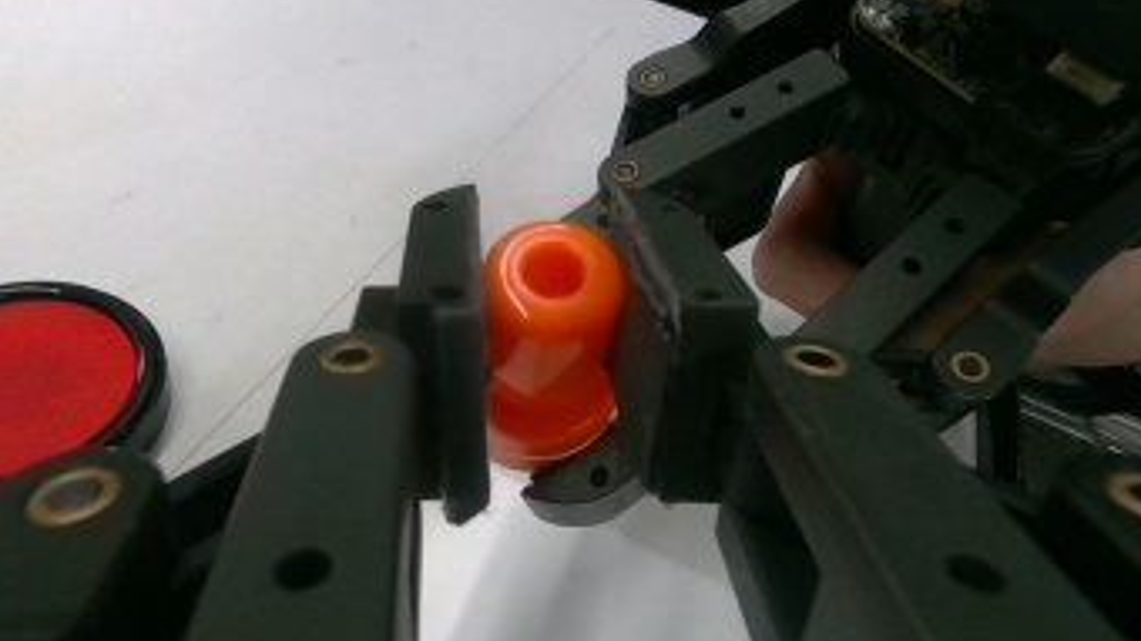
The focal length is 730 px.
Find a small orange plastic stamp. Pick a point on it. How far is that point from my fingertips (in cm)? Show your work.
Where the fingertips would meet: at (525, 290), depth ≈ 10.8 cm
Small orange plastic stamp: at (555, 283), depth ≈ 9.9 cm
Forward = object depth - fingertip depth = 9.9 - 10.8 = -0.9 cm
Right of the fingertips ≈ 0.4 cm
Down from the fingertips ≈ -0.1 cm
Straight-line distance = √(forward² + right² + down²) = √((-0.9)² + 0.4² + (-0.1)²) = 1.0 cm
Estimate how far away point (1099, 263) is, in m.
0.108
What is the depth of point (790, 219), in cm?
17.3
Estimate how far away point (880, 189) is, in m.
0.157
